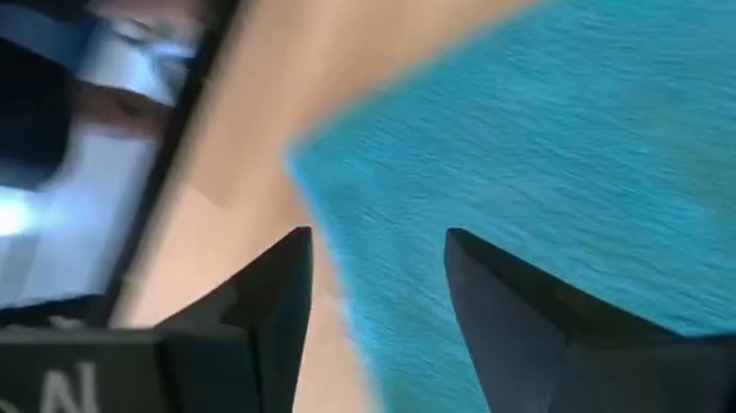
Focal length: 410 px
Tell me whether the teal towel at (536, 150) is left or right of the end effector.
Right, as far as I can tell.
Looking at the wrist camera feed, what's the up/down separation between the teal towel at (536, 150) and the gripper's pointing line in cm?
Target offset 1.7 centimetres up.
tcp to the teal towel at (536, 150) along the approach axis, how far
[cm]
The teal towel at (536, 150): 4.5 centimetres.
